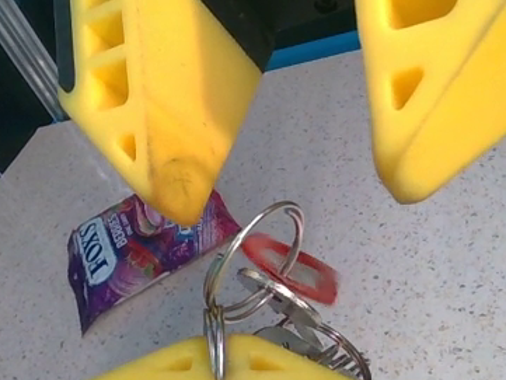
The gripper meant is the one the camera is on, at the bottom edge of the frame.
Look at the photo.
hmm, the purple snack packet at (122,251)... left of my hand or right?
[A] left
[B] right
Answer: A
How far does the hand have to reach forward to get level with the purple snack packet at (122,251)?
[A] 122.6 cm
[B] 32.7 cm
[C] 63.3 cm
Answer: B
